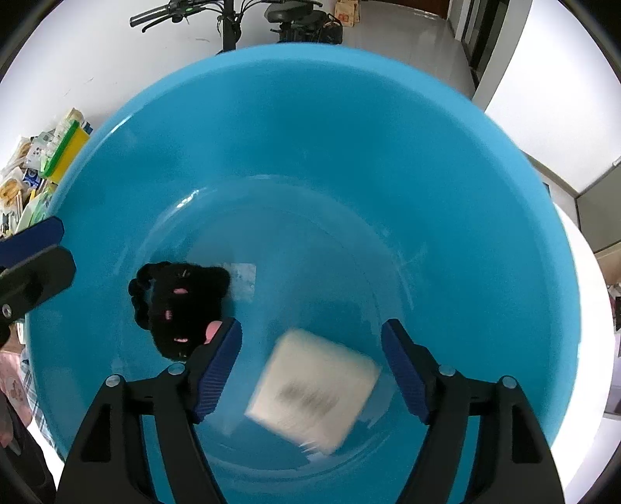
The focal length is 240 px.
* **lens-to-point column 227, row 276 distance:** 16 cm.
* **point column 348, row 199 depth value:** 16 cm.
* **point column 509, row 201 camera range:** 7 cm.
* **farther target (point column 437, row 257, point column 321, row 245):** Point column 321, row 245.
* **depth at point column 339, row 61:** 10 cm.
